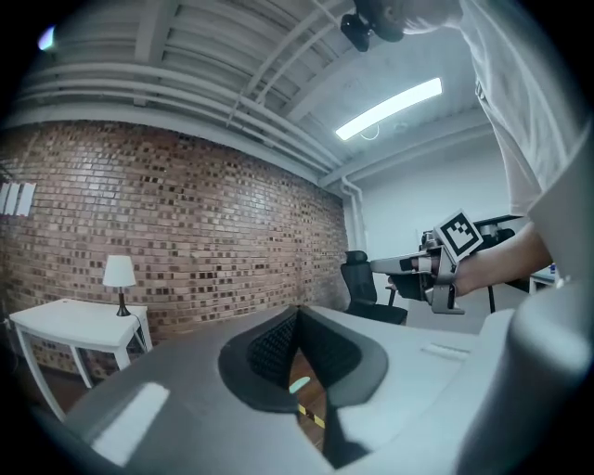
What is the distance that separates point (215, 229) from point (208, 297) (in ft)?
1.958

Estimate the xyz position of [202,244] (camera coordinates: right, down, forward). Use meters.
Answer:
(-0.792, 0.068, 1.070)

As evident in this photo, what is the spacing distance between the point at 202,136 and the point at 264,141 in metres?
0.813

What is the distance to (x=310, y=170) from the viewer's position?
2.292 m

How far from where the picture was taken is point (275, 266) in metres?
1.529

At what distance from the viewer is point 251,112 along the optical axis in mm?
1292

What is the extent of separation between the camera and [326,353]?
0.231 feet

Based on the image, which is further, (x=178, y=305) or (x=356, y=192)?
(x=356, y=192)

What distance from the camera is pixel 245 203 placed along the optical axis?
140.5 cm

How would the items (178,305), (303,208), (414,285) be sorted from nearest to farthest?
(414,285), (178,305), (303,208)

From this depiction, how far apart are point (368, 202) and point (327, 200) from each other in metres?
0.772

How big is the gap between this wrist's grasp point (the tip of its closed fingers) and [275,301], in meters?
1.505

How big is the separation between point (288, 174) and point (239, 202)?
90.2 centimetres

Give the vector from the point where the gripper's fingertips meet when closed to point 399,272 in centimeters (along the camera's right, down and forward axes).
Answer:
(16.5, 0.6, 8.8)

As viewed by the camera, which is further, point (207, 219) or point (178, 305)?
point (207, 219)

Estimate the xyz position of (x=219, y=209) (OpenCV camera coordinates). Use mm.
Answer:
(-714, -258, 1211)

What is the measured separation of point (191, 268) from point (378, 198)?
2.827 meters

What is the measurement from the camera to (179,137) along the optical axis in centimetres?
97.2

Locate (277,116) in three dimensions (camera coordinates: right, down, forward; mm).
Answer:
(-192, -1262, 1193)

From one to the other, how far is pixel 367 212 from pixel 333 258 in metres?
1.051

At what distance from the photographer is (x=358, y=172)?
81.72 inches

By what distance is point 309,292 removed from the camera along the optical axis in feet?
5.940

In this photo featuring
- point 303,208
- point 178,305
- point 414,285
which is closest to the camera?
point 414,285

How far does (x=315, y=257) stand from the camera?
2.000 metres

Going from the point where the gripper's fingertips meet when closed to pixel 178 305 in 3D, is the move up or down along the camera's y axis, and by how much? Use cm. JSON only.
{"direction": "down", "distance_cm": 49.3}

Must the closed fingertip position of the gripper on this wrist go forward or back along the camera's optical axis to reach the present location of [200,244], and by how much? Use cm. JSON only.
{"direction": "forward", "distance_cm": 94.3}
